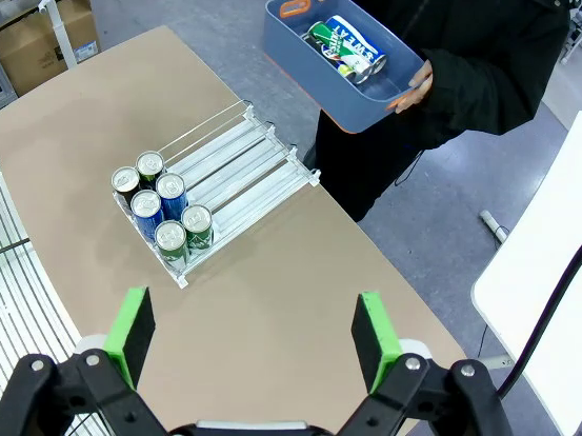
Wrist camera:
> From this photo, how wide is the green can located at (197,217)? No need to be exact. Spell it out.
four centimetres
> dist the dark can located at (145,204) to the blue tub located at (356,109)? No need to be exact. Spell it out.
thirty-eight centimetres
